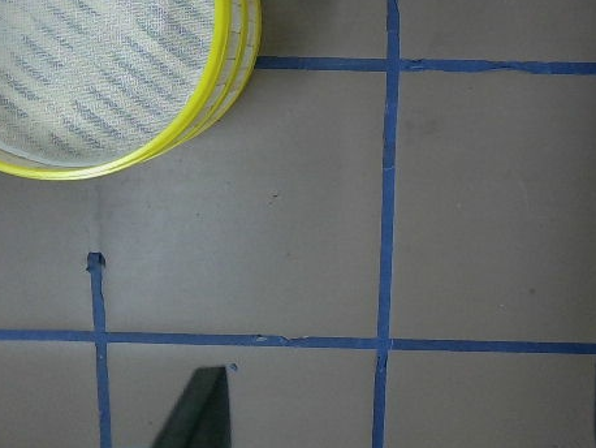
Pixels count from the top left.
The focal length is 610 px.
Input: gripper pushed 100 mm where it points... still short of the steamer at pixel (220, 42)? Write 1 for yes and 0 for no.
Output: 1
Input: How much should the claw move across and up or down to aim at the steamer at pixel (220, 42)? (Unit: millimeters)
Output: left: 97 mm; up: 104 mm
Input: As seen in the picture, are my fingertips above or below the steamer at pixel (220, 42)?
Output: below
